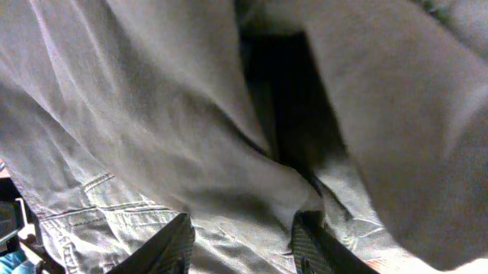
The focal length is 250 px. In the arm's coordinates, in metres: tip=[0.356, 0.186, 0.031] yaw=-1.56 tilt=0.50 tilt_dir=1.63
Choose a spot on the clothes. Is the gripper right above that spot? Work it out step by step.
Clothes: at (152, 114)
Spot straight below the gripper: (252, 211)
Offset right in the picture ≈ -0.043 m
Offset up in the picture ≈ 0.037 m
Picture right, in the arm's axes = (cos(yaw), sin(yaw)) = (cos(-1.56), sin(-1.56)) = (0.011, -1.000)
Picture up, in the arm's axes = (-sin(yaw), cos(yaw)) = (1.000, 0.011)
Move = offset right × picture right + offset up × picture up = -0.043 × (0.011, -1.000) + 0.037 × (1.000, 0.011) = (0.037, 0.043) m
Goal = tip + move = (0.356, 0.186) + (0.037, 0.043) = (0.393, 0.229) m
Distance to move = √(0.037² + 0.043²) = 0.057 m
Lined up (within 0.02 m)? 0.057 ≥ 0.02, so no
